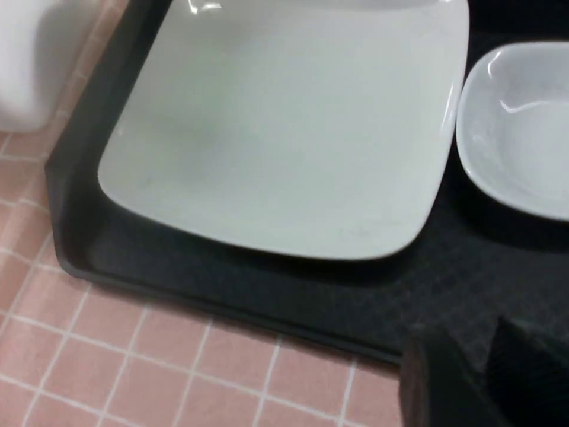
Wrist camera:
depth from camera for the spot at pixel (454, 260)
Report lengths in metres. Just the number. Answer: 0.359
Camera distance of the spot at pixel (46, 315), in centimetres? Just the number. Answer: 38.7
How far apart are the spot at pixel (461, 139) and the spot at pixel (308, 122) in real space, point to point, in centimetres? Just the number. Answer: 11.6
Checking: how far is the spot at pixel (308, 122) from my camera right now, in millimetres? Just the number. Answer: 424
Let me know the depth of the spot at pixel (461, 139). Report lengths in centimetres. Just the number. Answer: 37.1
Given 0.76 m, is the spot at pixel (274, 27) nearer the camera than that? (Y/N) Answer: Y
